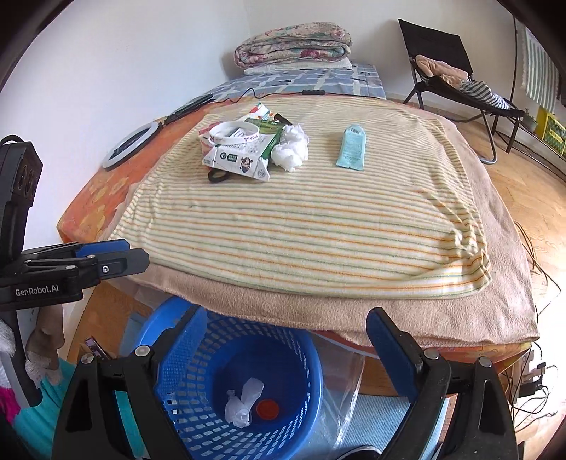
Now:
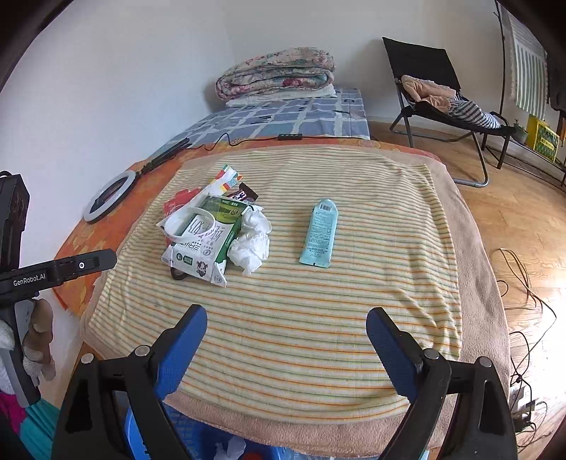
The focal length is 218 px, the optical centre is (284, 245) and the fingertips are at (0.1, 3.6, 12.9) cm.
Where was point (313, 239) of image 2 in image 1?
[347, 150]
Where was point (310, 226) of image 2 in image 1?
[343, 141]
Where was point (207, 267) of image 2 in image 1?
[252, 162]
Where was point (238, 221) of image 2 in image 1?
[279, 133]
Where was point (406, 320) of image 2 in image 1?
[435, 214]
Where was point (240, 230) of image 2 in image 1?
[281, 139]
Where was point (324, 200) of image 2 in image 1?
[354, 126]
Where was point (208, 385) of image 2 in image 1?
[249, 267]
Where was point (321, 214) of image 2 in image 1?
[351, 135]
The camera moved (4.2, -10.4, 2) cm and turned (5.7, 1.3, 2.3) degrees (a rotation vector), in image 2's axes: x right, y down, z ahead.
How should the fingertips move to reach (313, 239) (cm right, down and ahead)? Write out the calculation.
In image 1: (347, 150)
Lens distortion: too large to triangulate
Estimated depth ~ 28.0 cm
Right of the camera = (x - centre x) * depth / focal length = (313 - 284) * 28.0 / 218 = 3.7 cm
Down from the camera = (y - centre y) * depth / focal length = (239 - 245) * 28.0 / 218 = -0.8 cm
From the fingertips = (right, down, depth) - fingertips = (3.7, -0.8, 28.0) - (0.1, 3.6, 12.9) = (3.6, -4.4, 15.1) cm
Would the fingertips close on that exact spot? no
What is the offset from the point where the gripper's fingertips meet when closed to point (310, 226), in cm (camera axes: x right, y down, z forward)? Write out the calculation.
In image 1: (343, 141)
Lens distortion: too large to triangulate
Estimated depth ~ 29.1 cm
Right of the camera = (x - centre x) * depth / focal length = (310 - 284) * 29.1 / 218 = 3.5 cm
Down from the camera = (y - centre y) * depth / focal length = (226 - 245) * 29.1 / 218 = -2.5 cm
From the fingertips = (right, down, depth) - fingertips = (3.5, -2.5, 29.1) - (0.1, 3.6, 12.9) = (3.4, -6.1, 16.2) cm
Would the fingertips close on that exact spot? no
